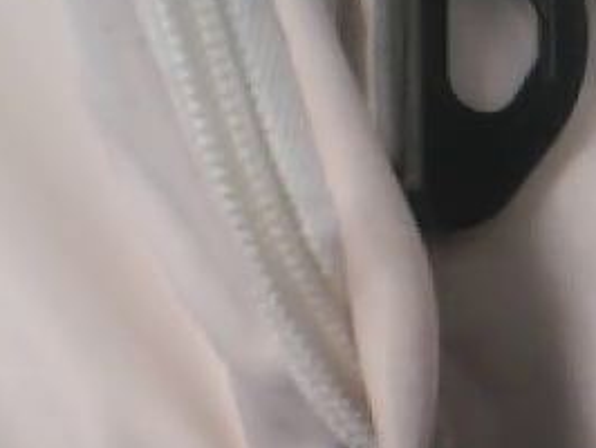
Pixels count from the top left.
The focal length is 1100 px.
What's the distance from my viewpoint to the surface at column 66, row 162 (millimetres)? 230 millimeters
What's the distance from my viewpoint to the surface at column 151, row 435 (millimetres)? 212 millimeters
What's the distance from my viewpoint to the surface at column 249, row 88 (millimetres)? 122 millimeters
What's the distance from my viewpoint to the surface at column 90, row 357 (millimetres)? 218 millimeters
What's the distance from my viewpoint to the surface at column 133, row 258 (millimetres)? 224 millimeters
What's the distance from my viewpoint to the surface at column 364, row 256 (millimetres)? 121 millimeters
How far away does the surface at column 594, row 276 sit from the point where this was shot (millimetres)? 145 millimeters
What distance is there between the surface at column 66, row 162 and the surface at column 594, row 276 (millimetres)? 123 millimeters
